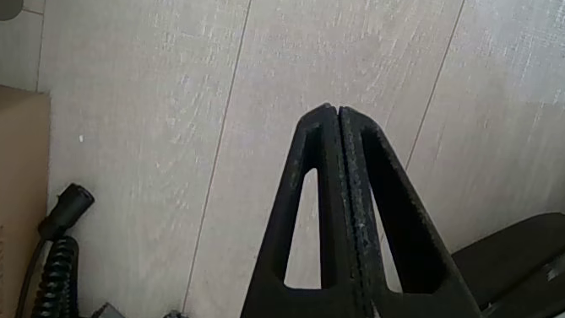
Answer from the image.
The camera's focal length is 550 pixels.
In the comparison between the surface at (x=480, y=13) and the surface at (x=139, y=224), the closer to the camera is the surface at (x=480, y=13).
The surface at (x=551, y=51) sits 0.507 meters from the camera.
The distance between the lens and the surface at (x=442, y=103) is 0.535 meters.
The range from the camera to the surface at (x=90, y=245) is 0.649 meters.
